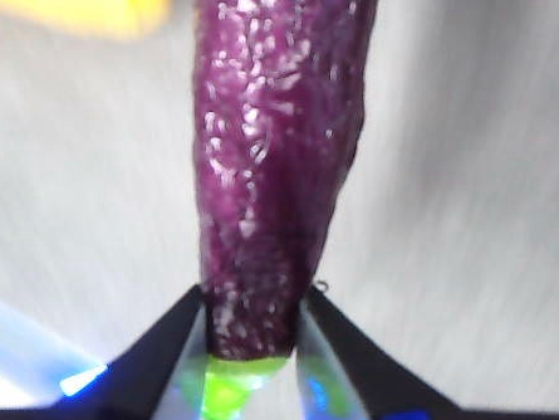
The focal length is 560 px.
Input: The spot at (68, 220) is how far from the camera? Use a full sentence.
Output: The spot at (68, 220) appears at a camera distance of 10.5in.
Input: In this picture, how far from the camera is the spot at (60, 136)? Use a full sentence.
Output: Along the camera's viewing axis, the spot at (60, 136) is 10.4in out.
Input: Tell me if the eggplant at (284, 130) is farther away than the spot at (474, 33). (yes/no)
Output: No
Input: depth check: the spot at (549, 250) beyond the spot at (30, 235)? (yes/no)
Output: No
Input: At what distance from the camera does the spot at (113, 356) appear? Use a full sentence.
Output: The z-distance from the camera to the spot at (113, 356) is 10.5in.
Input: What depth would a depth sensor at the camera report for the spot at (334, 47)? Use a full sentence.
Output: From where the picture was taken, the spot at (334, 47) is about 3.8in away.
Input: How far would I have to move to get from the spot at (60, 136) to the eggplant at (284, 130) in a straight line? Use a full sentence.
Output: The segment joining the spot at (60, 136) and the eggplant at (284, 130) has a length of 7.7in.
